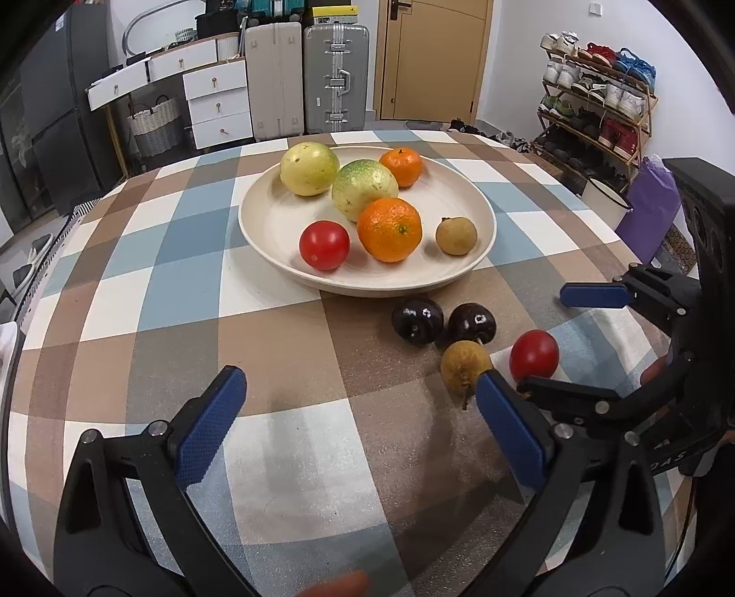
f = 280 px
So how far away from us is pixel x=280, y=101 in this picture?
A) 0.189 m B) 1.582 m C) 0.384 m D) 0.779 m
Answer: B
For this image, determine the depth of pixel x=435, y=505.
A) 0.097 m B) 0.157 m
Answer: A
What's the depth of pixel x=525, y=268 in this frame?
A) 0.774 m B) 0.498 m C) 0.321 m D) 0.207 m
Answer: D
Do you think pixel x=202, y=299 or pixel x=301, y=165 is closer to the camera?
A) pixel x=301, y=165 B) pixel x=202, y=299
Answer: B
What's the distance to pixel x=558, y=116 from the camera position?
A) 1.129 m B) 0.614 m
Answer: A
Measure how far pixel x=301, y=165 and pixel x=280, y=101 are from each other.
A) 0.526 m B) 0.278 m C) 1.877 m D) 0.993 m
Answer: C
